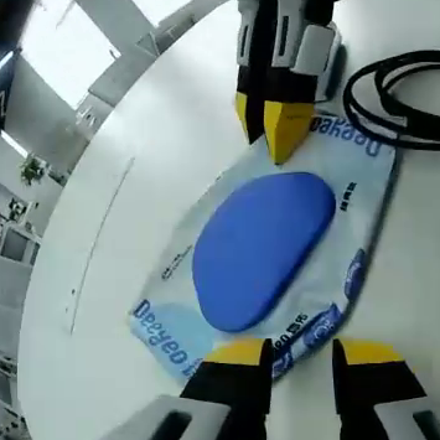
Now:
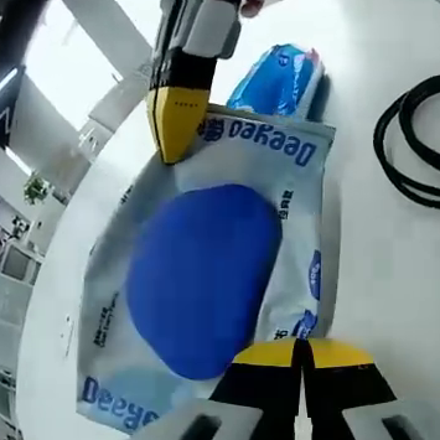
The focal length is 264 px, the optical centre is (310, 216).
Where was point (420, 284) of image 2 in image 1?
[439, 235]
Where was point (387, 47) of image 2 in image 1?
[395, 22]
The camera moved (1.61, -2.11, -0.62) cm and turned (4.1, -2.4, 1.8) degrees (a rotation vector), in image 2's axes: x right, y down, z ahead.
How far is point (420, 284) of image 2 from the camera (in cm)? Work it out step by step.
Match in image 1: (439, 235)
Lens distortion: too large to triangulate
Estimated depth ~ 13.8 cm
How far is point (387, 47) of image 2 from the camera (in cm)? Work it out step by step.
Match in image 1: (395, 22)
Lens distortion: too large to triangulate
Estimated depth ~ 30.7 cm
